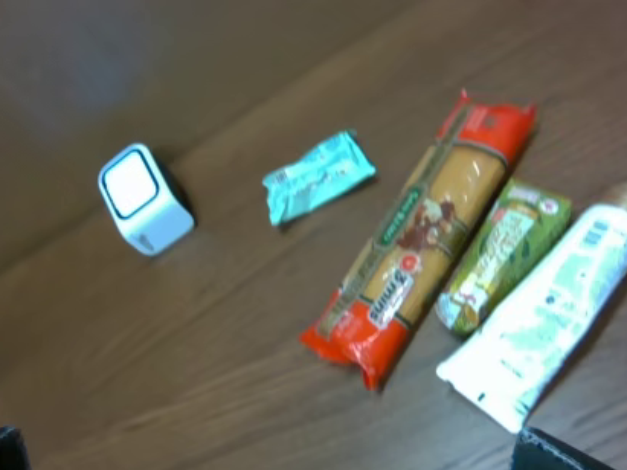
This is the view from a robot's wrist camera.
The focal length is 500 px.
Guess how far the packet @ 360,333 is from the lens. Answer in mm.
Approximately 452 millimeters.
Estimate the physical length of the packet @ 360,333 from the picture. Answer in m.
About 0.297 meters, I think.
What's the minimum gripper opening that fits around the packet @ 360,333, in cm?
7.7 centimeters wide.
